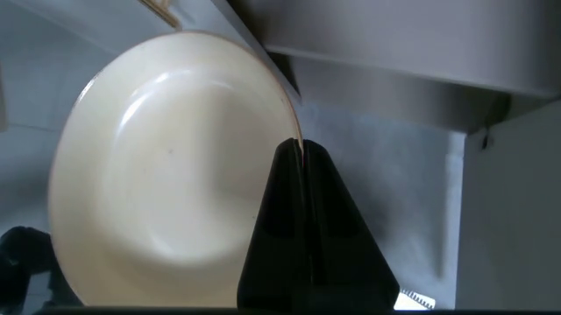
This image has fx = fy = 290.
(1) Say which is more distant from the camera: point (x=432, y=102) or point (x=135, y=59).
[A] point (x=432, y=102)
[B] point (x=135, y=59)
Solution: A
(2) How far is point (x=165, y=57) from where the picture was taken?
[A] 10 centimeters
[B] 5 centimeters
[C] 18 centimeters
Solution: C
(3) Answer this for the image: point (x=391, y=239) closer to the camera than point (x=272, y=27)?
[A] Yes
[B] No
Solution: B
